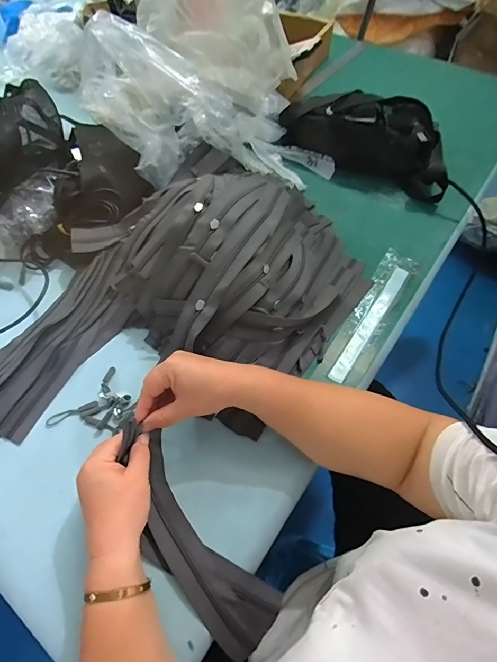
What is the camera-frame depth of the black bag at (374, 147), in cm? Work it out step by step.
Opposite edges: (278, 118), (448, 180)
Actual size across the line of sight ≈ 32.1 cm
Apparent size = sqrt((448 - 278)^2 + (180 - 118)^2) = 181 px
Focal length ≈ 370 px
Depth = focal length * actual size / apparent size = 370 * 32.1 / 181 = 65.6 cm
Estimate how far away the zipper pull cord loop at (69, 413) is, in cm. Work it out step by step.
Opposite edges: (45, 425), (98, 406)
Actual size across the line of sight ≈ 7.2 cm
Apparent size = sqrt((98 - 45)^2 + (425 - 406)^2) = 56 px
Depth = focal length * actual size / apparent size = 370 * 7.2 / 56 = 47.6 cm
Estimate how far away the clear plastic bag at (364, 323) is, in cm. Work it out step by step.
Opposite edges: (406, 257), (332, 382)
Actual size across the line of sight ≈ 20.2 cm
Apparent size = sqrt((406 - 332)^2 + (382 - 257)^2) = 145 px
Depth = focal length * actual size / apparent size = 370 * 20.2 / 145 = 51.5 cm
